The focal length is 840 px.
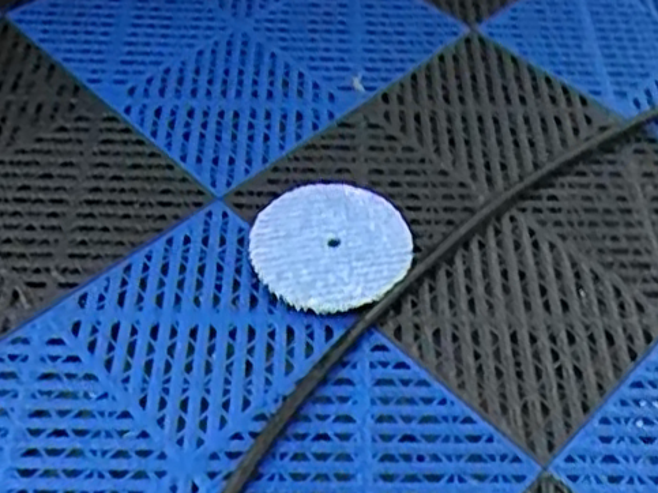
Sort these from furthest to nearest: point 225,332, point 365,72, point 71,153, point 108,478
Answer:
1. point 365,72
2. point 71,153
3. point 225,332
4. point 108,478

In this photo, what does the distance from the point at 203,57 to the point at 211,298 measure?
0.34m

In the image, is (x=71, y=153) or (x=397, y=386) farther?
(x=71, y=153)

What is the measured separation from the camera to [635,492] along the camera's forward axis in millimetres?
657

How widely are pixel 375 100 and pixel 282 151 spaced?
0.403 feet

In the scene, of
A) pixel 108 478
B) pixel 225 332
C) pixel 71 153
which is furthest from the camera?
pixel 71 153

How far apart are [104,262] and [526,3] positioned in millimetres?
623

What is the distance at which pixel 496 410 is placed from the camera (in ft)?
2.30

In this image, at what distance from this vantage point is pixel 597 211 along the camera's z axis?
84.6 cm

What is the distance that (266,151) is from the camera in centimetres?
89.8

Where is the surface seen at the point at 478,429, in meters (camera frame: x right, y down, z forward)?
(0.123, 0.150, 0.690)

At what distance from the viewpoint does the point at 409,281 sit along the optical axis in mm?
772

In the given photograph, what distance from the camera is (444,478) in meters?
0.66

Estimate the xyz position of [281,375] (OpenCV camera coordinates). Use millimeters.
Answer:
(-40, 109, 717)

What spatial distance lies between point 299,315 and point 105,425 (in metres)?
0.19

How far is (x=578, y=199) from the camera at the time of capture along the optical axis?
854 mm

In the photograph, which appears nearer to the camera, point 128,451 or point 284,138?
point 128,451

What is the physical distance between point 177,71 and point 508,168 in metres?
0.38

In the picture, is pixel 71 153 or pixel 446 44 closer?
pixel 71 153

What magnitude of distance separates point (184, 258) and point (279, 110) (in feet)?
0.75

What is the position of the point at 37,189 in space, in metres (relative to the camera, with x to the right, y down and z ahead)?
(-0.292, -0.057, 0.847)

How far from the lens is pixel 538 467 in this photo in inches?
26.21

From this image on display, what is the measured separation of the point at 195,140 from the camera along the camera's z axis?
896mm
